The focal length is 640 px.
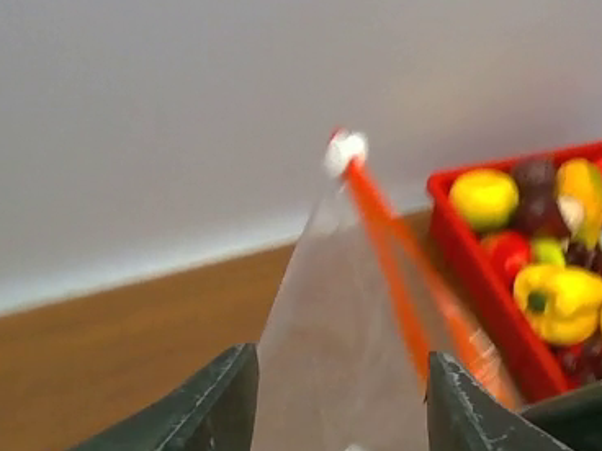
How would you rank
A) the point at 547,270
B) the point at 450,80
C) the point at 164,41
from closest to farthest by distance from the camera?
the point at 164,41 < the point at 547,270 < the point at 450,80

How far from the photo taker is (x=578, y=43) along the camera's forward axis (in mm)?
687

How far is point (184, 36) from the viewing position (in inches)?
20.27

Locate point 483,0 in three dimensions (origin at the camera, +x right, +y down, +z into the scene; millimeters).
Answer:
(173, -213, 595)

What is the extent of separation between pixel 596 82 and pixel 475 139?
0.564ft

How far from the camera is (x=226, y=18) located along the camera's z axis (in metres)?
0.515

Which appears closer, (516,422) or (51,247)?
(516,422)

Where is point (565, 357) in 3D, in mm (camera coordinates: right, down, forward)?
(233, 116, 535)

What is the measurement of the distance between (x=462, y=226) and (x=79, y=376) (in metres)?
0.388

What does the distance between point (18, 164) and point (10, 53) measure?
4.02 inches

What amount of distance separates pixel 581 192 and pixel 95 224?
1.634ft

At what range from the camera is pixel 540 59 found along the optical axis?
2.251ft

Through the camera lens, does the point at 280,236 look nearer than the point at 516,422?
No

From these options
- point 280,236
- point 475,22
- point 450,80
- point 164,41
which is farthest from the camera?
point 280,236

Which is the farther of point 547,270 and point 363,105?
point 363,105

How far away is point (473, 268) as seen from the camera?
0.643 m

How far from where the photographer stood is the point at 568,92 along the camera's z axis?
747 millimetres

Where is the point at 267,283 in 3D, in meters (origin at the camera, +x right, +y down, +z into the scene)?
(-0.033, 0.061, 0.670)

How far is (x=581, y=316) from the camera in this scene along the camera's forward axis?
0.543 metres

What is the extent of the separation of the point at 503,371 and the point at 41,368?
435mm

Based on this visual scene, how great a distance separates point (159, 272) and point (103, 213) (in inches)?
3.50

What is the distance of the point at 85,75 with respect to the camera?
50.9 centimetres

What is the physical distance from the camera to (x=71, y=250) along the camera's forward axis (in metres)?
0.635
